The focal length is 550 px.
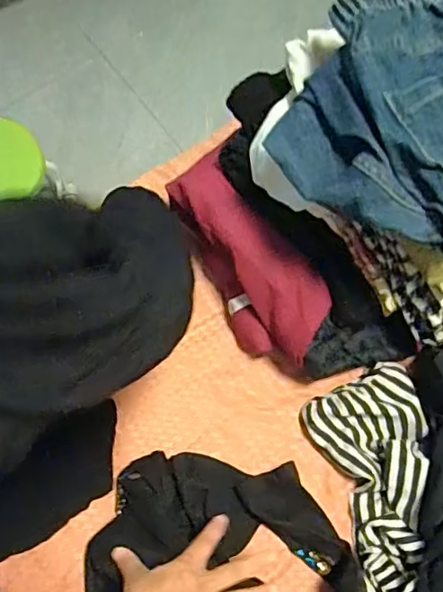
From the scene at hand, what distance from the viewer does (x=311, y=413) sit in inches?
26.80

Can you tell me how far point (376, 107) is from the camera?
54.6 centimetres

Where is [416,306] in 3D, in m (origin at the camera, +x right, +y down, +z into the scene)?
(0.218, 0.019, 0.640)

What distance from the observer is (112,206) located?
2.476 feet

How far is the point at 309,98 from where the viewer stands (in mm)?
590

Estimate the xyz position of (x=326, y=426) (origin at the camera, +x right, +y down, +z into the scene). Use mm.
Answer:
(130, 167, 673)

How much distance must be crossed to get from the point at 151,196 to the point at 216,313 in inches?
6.91

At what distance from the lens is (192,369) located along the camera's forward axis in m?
0.735

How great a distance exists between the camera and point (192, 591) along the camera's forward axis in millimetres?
473

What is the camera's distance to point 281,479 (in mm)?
645

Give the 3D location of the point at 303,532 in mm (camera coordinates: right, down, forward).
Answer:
(98, 286, 626)

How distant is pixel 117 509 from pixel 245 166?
437mm

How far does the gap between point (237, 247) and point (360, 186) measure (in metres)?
0.202

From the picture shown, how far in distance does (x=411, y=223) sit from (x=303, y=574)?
1.376ft

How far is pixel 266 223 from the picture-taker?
699 mm

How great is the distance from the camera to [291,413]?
0.708 meters
